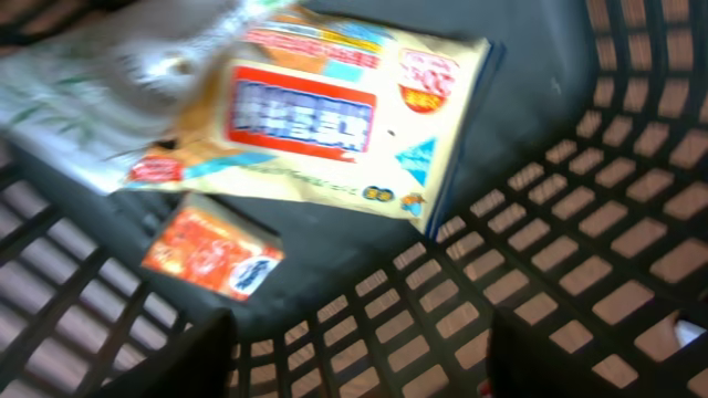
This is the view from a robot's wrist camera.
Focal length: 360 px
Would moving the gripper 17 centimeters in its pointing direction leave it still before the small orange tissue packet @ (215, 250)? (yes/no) No.
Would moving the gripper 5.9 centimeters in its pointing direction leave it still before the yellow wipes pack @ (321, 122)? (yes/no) Yes.
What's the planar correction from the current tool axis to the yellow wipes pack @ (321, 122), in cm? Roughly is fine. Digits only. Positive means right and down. (-2, -2)
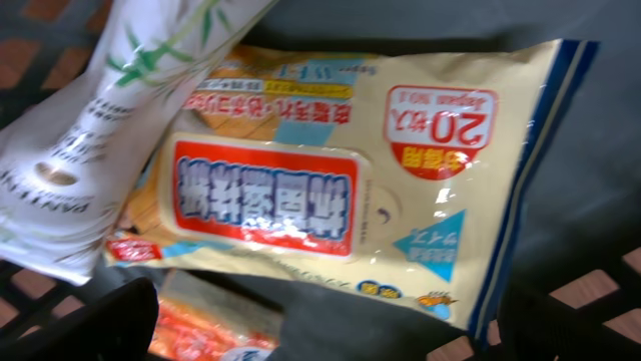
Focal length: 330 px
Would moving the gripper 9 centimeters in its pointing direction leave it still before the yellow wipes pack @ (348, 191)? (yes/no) No.
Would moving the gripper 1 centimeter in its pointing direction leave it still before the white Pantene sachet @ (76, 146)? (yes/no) Yes.
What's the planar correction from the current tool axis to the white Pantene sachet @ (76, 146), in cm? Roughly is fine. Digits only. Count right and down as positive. (-8, -4)
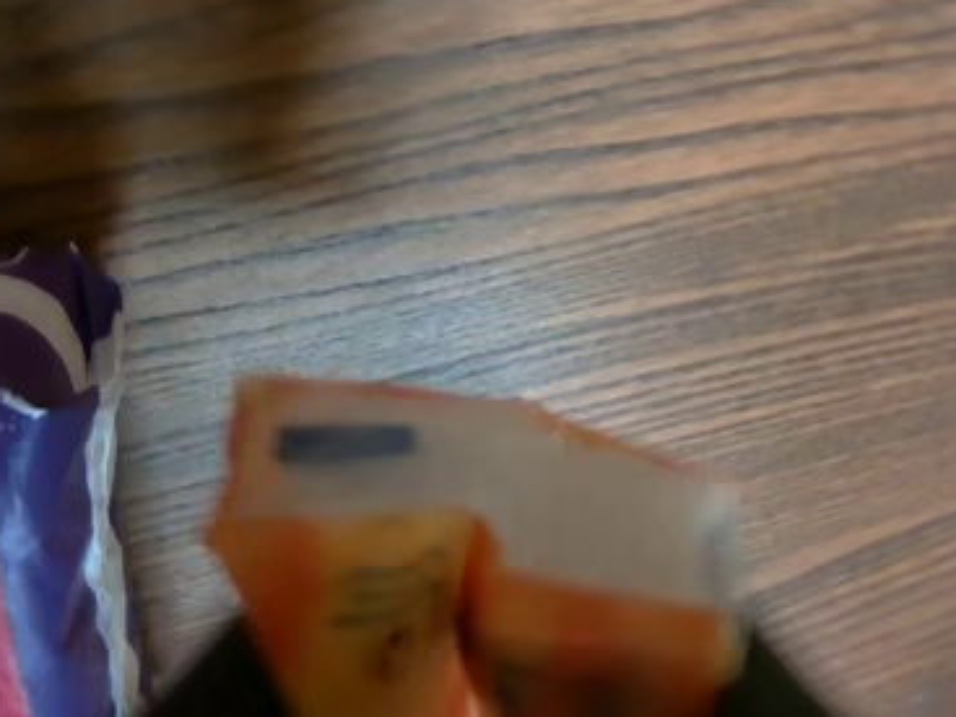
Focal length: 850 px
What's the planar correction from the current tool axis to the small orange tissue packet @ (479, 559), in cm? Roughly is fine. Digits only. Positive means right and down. (+0, -2)
